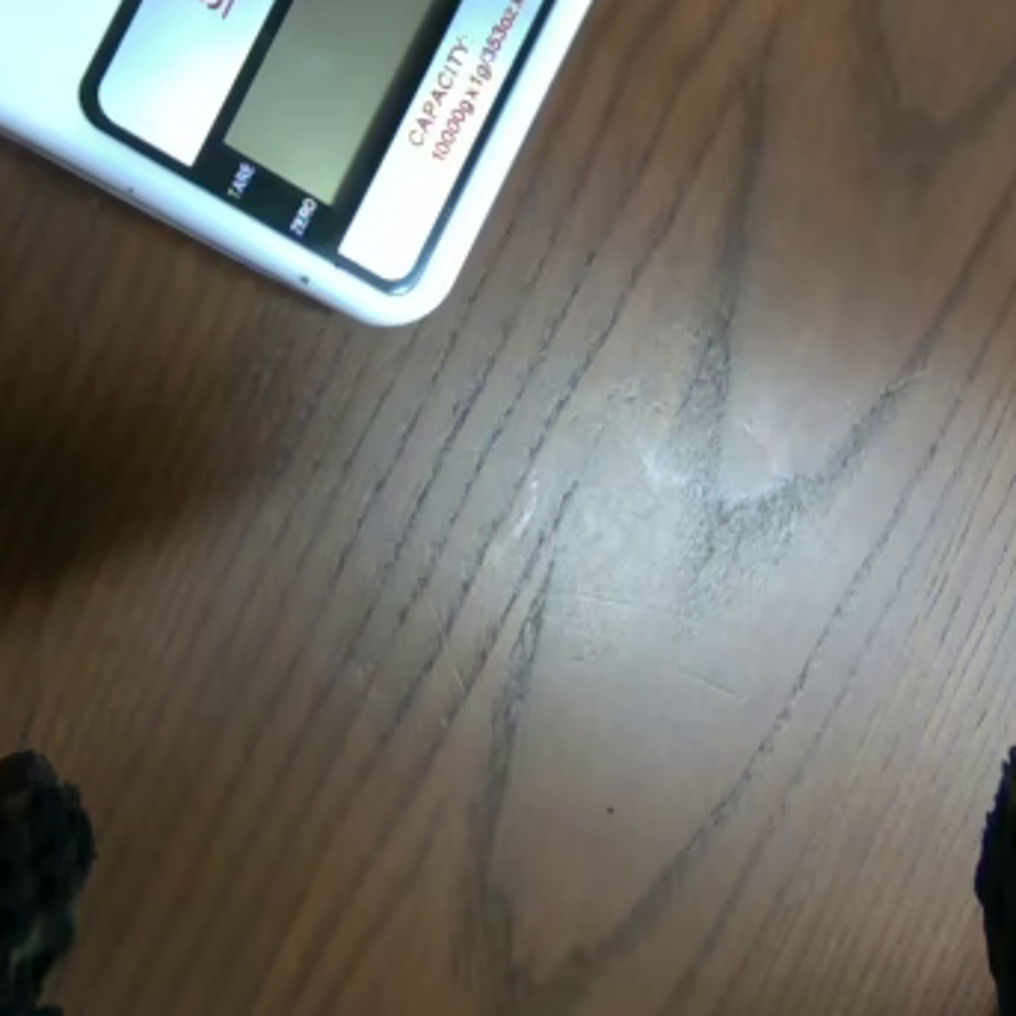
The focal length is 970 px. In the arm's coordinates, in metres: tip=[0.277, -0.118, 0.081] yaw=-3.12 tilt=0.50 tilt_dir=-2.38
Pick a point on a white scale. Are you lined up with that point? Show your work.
White scale: at (288, 93)
Spot straight below the gripper: (352, 607)
Offset right in the image ≈ -0.013 m
Offset up in the image ≈ 0.085 m
Image right, in the arm's axes = (cos(yaw), sin(yaw)) = (cos(-3.12), sin(-3.12)) = (-1.000, -0.022)
Image up, in the arm's axes = (-sin(yaw), cos(yaw)) = (0.022, -1.000)
Move = offset right × image right + offset up × image up = -0.013 × (-1.000, -0.022) + 0.085 × (0.022, -1.000) = (0.015, -0.085) m
New position = tip + move = (0.277, -0.118) + (0.015, -0.085) = (0.292, -0.203) m
Distance to move = √(0.015² + (-0.085)²) = 0.086 m
Lined up (within 0.02 m)? 0.086 ≥ 0.02, so no
